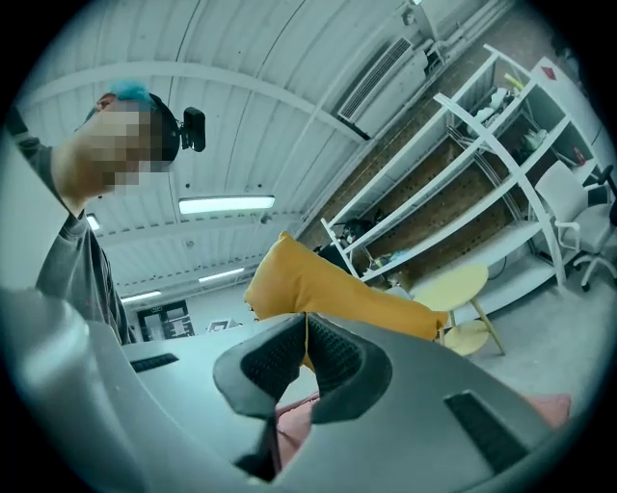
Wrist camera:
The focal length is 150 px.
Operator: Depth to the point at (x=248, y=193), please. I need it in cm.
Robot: About 213.5cm from the camera.
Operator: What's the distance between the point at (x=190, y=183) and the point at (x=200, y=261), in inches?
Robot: roughly 93.2in
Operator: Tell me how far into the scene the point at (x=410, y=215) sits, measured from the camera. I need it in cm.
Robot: The depth is 175.2cm.
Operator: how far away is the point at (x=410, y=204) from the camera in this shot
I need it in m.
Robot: I'd estimate 1.217m.
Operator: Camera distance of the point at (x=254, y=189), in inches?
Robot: The depth is 83.8in.
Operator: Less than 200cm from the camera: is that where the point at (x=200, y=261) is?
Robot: No
